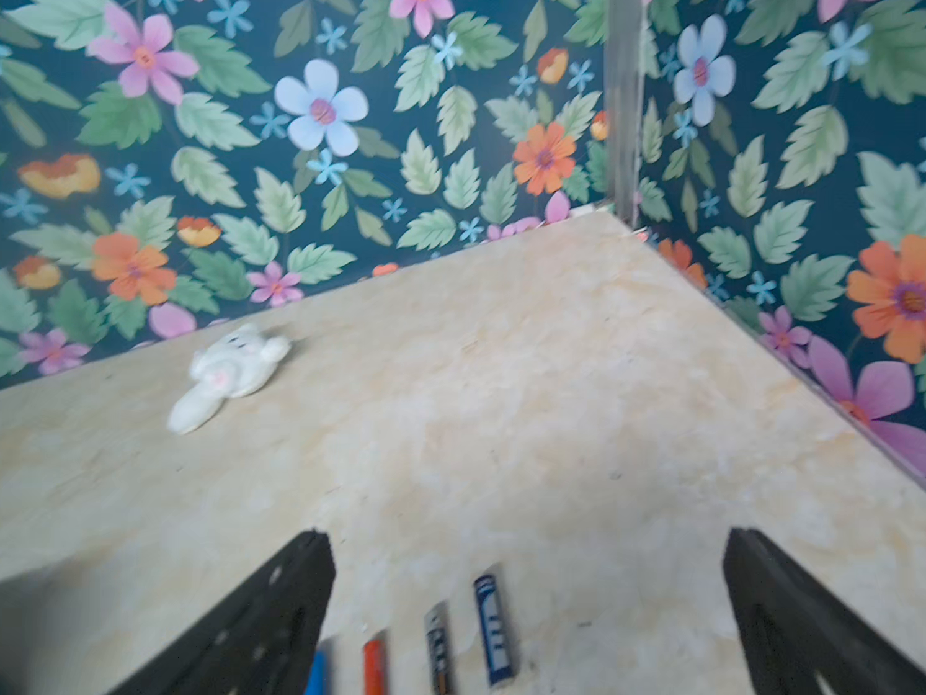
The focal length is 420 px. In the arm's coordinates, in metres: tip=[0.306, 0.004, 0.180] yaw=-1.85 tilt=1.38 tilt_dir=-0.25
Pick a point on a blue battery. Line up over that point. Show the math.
Blue battery: pixel (500, 667)
Spot straight below the gripper: below the image
Offset right in the image ≈ -0.031 m
Offset up in the image ≈ 0.022 m
Image right, in the arm's axes = (cos(yaw), sin(yaw)) = (cos(-1.85), sin(-1.85)) = (-0.276, -0.961)
Image up, in the arm's axes = (-sin(yaw), cos(yaw)) = (0.961, -0.276)
Move = offset right × image right + offset up × image up = -0.031 × (-0.276, -0.961) + 0.022 × (0.961, -0.276) = (0.030, 0.024) m
Target = tip + move = (0.306, 0.004) + (0.030, 0.024) = (0.336, 0.028) m
Length of the move = √(0.030² + 0.024²) = 0.038 m
Lined up before moving (within 0.02 m)? 0.038 ≥ 0.02, so no
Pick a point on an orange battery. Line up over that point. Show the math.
Orange battery: pixel (376, 651)
Spot straight below the gripper: below the image
Offset right in the image ≈ -0.102 m
Offset up in the image ≈ 0.031 m
Image right, in the arm's axes = (cos(yaw), sin(yaw)) = (cos(-1.85), sin(-1.85)) = (-0.276, -0.961)
Image up, in the arm's axes = (-sin(yaw), cos(yaw)) = (0.961, -0.276)
Move = offset right × image right + offset up × image up = -0.102 × (-0.276, -0.961) + 0.031 × (0.961, -0.276) = (0.058, 0.089) m
Target = tip + move = (0.306, 0.004) + (0.058, 0.089) = (0.364, 0.093) m
Length of the move = √(0.058² + 0.089²) = 0.106 m
Lined up before moving (within 0.02 m)? 0.106 ≥ 0.02, so no
